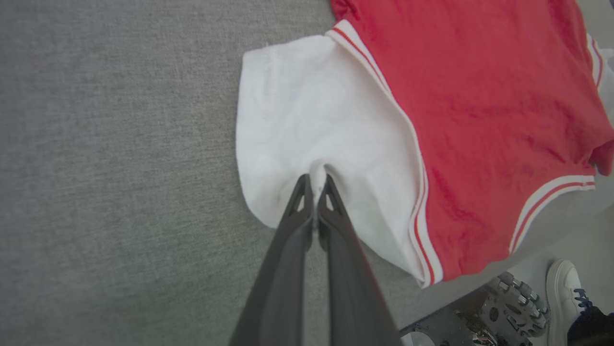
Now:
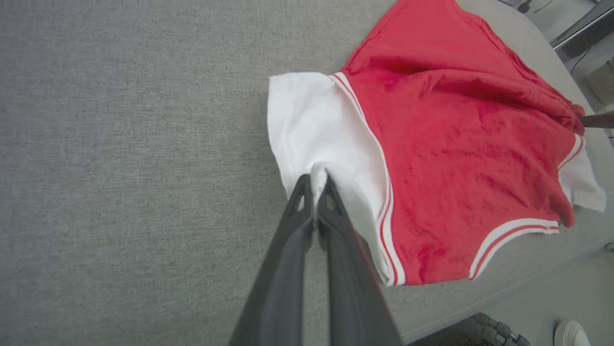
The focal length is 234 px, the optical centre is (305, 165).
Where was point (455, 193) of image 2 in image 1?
[490, 161]
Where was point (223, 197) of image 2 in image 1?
[211, 193]
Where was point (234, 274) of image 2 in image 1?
[236, 283]
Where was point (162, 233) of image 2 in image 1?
[139, 247]
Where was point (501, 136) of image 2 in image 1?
[545, 87]
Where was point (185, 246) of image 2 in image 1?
[170, 258]
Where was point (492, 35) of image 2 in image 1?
out of view
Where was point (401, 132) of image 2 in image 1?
[432, 88]
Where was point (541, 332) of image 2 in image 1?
[535, 272]
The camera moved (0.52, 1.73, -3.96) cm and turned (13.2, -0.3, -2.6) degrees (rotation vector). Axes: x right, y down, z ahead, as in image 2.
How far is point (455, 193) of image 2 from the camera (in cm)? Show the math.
Same point in image 1: (490, 161)
Lens distortion: small
Without the rotation = (490, 161) rotated by (-13.2, 0.3, 2.6) degrees = (496, 225)
Shift in x = 496 - 455 = 41 px
Pixels from centre = 496 - 305 = 191 px
Depth = (focal length · move right - pixels from centre · move ahead) / shift = (234 · 0.52 - 191 · (-3.96)) / 41 = (121.68 - (-756.36)) / 41 = 878.04 / 41 = 21.4 cm
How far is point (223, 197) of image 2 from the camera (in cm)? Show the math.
Same point in image 1: (211, 193)
Lens distortion: small
Without the rotation = (211, 193) rotated by (-13.2, 0.3, 2.6) degrees = (205, 245)
Shift in y = 245 - 197 = 48 px
Pixels from centre = 245 - 165 = 80 px
Depth = (focal length · move down - pixels from centre · move ahead) / shift = (234 · 1.73 - 80 · (-3.96)) / 48 = (404.82 - (-316.8)) / 48 = 721.62 / 48 = 15.0 cm
